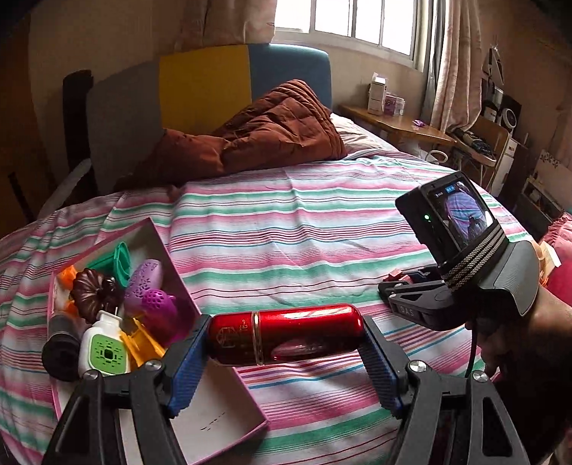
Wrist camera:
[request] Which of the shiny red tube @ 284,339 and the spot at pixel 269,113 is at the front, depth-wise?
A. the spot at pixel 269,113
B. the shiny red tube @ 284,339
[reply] B. the shiny red tube @ 284,339
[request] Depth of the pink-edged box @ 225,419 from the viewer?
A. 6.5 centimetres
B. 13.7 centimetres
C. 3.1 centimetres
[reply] B. 13.7 centimetres
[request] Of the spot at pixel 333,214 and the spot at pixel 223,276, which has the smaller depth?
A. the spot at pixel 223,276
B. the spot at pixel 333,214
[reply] A. the spot at pixel 223,276
